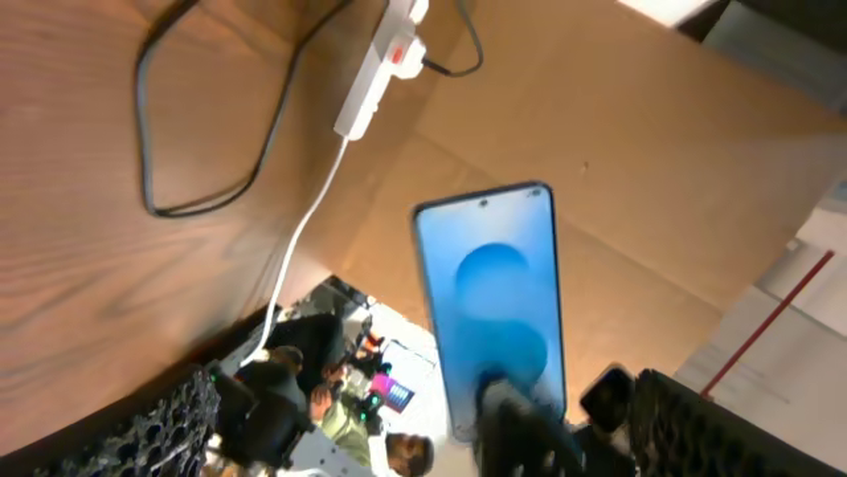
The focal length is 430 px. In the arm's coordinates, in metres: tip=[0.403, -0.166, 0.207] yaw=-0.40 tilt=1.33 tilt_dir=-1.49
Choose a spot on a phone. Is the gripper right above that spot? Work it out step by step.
Phone: pixel (483, 231)
Where the gripper would land: left of the image
Error right in the image ≈ 0.057 m
Error up in the image ≈ -0.130 m
Image right, in the arm's axes = (cos(yaw), sin(yaw)) = (cos(-0.40), sin(-0.40)) = (0.921, -0.389)
Image up, in the arm's axes = (-sin(yaw), cos(yaw)) = (0.389, 0.921)
Move = error right × image right + error up × image up = 0.057 × (0.921, -0.389) + (-0.130) × (0.389, 0.921) = (0.002, -0.142) m
Target = tip + move = (0.403, -0.166) + (0.002, -0.142) = (0.405, -0.308) m
Distance to move = √(0.002² + (-0.142)²) = 0.142 m
Lined up (within 0.02 m)? 0.142 ≥ 0.02, so no
